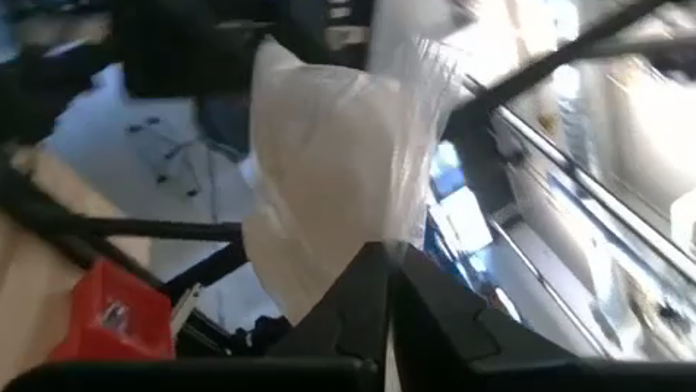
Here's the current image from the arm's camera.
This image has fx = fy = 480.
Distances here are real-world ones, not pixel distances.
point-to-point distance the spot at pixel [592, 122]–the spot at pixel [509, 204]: 1.8 meters.
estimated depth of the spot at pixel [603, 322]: 4.6 meters.
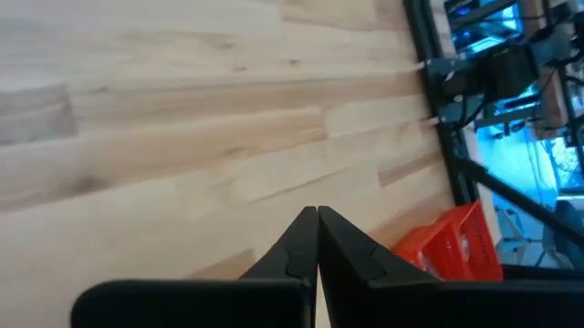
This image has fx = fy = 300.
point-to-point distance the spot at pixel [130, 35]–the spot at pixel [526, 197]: 0.6 meters.
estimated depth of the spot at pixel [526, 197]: 0.5 meters.
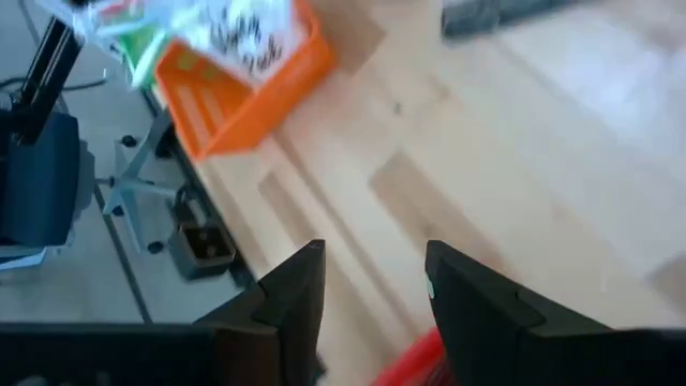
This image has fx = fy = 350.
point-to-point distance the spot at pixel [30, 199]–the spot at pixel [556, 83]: 1.7 meters.
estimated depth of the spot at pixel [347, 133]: 0.3 meters.
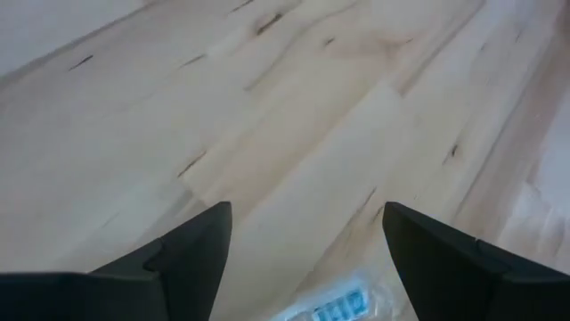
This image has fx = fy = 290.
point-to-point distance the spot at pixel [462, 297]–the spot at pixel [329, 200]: 0.1 meters.
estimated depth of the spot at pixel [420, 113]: 0.2 meters.
